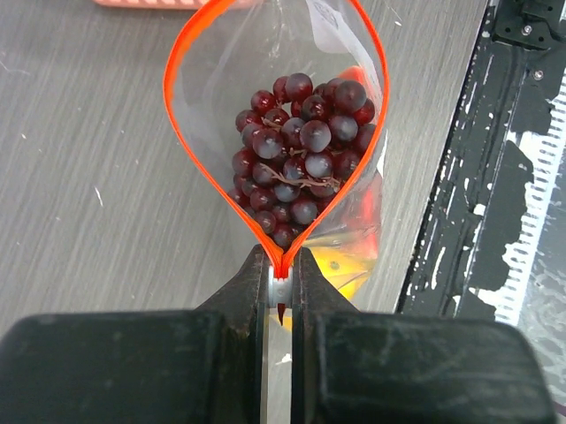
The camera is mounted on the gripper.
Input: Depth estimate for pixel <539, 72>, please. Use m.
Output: ~0.411m
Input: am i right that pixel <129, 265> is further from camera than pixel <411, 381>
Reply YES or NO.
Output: YES
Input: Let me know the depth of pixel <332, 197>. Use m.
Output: ~0.246m
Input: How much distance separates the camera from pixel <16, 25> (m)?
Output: ~0.436m
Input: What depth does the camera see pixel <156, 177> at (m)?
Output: ~0.415m
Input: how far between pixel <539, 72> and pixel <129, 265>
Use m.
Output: ~0.540m
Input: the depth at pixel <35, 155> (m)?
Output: ~0.421m
